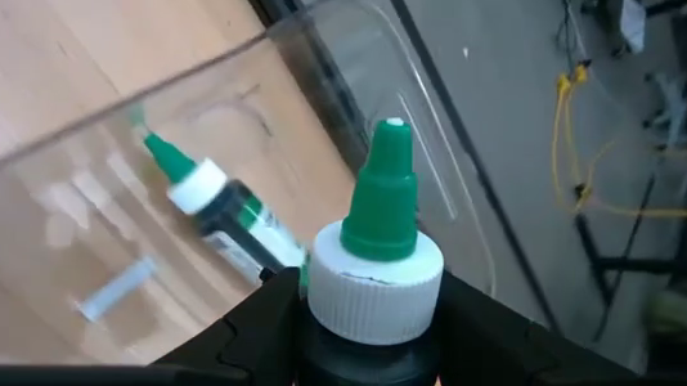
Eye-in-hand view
Operator: Is point (104, 59) in front of the small bottle near (376, 266), as seen from the camera?
Robot: No
Operator: Guess how far point (124, 246) is from the lens. Use m. No need to be exact.
Robot: 0.2
Operator: Which is the far one, point (645, 314) or the white collar near (376, 292)?
Robot: point (645, 314)
Operator: From this vantage point, how far off is point (494, 5)? Use m. No need to be exact.
Robot: 2.2
Operator: how far is point (645, 314) from the small bottle near (376, 266) in real life
Use m. No need to be exact.
Robot: 4.3
Operator: How far from the camera would you say point (652, 89) is? Use m. No need to be exact.
Robot: 3.7
Operator: Camera distance of point (531, 234)? Use m. No need to be exact.
Robot: 2.3
